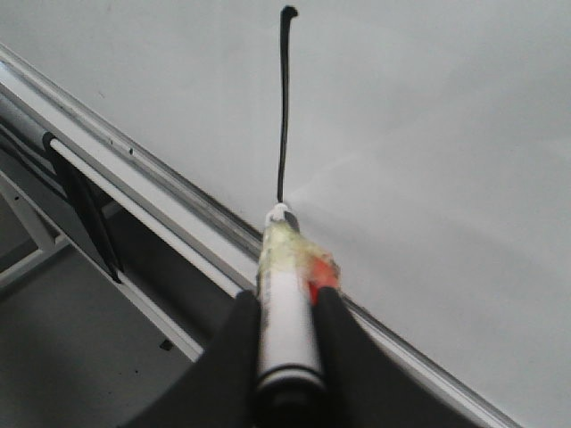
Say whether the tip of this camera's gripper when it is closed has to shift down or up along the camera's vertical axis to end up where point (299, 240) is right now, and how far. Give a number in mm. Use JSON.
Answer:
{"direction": "up", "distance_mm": 20}

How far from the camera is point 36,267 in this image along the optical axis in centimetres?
120.7

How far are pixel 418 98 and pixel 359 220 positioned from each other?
0.208 feet

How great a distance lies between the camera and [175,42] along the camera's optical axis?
19.0cm

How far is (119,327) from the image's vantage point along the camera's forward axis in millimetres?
1126

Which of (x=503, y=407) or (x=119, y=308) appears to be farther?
(x=119, y=308)

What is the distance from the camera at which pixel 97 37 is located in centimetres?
23.6

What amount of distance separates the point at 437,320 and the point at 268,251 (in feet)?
0.278

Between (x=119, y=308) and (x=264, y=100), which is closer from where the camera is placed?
(x=264, y=100)

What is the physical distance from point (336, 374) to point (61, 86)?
32.9 cm

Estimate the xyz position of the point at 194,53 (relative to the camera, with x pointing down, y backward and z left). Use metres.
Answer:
(-0.064, -0.185, 0.040)

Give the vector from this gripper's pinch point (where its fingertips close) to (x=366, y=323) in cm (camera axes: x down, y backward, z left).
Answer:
(2.8, -10.2, -3.8)

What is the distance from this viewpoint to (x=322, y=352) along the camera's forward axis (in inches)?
3.44

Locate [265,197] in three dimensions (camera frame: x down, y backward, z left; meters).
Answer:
(-0.004, -0.217, 0.012)

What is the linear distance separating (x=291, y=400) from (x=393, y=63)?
0.094 m

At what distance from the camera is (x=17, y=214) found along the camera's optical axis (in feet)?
3.429

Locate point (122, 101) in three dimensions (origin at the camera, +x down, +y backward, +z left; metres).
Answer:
(-0.062, -0.263, 0.100)

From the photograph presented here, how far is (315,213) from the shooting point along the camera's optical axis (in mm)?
196

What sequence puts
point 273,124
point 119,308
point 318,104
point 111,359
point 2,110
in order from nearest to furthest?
point 318,104
point 273,124
point 2,110
point 111,359
point 119,308

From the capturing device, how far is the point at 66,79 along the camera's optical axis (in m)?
0.308

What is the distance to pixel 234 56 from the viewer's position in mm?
169

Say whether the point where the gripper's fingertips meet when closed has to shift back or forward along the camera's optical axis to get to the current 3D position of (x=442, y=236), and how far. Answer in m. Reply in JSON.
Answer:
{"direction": "forward", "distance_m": 0.033}

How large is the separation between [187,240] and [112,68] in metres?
0.129

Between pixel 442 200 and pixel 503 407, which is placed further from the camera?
pixel 503 407

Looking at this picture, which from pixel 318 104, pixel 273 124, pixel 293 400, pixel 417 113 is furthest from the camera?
pixel 273 124

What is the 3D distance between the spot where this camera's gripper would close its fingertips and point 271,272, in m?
0.015

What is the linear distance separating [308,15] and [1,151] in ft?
2.167
